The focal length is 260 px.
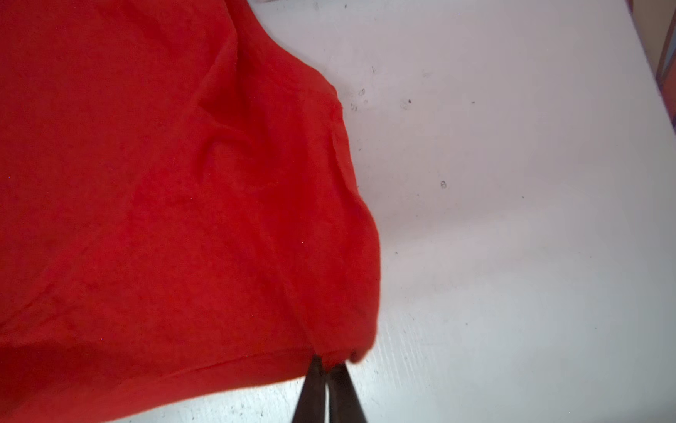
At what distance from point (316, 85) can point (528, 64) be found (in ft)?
0.616

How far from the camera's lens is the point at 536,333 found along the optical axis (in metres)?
0.216

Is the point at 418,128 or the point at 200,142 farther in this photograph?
the point at 418,128

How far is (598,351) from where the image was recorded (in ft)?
0.713

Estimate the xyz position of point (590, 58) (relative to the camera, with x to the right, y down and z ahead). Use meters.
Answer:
(0.222, -0.125, 0.245)

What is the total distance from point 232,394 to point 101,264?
0.445ft

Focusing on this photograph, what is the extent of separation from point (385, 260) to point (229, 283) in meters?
0.123

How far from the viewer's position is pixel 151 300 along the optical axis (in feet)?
0.608

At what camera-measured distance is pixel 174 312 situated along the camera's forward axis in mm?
185

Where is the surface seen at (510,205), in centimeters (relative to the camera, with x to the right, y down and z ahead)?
(14.3, -0.4, 22.5)

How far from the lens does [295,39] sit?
227mm

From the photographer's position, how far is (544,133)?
234 mm

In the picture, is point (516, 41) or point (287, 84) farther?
point (516, 41)

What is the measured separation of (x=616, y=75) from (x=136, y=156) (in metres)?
0.411

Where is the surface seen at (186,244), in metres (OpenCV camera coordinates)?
(-0.117, 0.024, 0.193)

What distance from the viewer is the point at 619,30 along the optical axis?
0.250 metres

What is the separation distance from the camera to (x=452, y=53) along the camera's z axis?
0.776 ft

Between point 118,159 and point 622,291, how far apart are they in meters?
0.418

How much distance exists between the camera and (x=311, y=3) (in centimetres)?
23.2

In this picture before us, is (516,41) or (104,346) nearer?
(104,346)

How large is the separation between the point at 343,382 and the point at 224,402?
0.567 feet
